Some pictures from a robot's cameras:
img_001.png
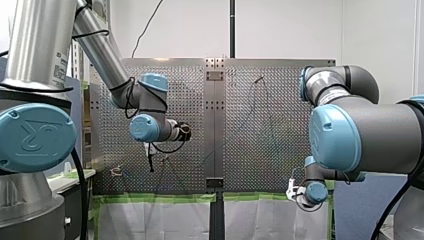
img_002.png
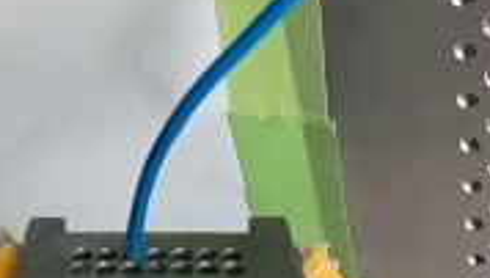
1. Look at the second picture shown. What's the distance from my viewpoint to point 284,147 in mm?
Roughly 338 millimeters.
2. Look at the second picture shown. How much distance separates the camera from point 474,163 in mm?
Roughly 311 millimeters.
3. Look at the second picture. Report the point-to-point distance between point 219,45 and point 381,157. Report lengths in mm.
Roughly 75 millimeters.
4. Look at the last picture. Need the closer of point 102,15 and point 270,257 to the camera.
Point 270,257.
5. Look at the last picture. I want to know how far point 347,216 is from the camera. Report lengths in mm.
Roughly 352 millimeters.
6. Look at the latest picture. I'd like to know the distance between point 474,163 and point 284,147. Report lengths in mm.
Roughly 71 millimeters.
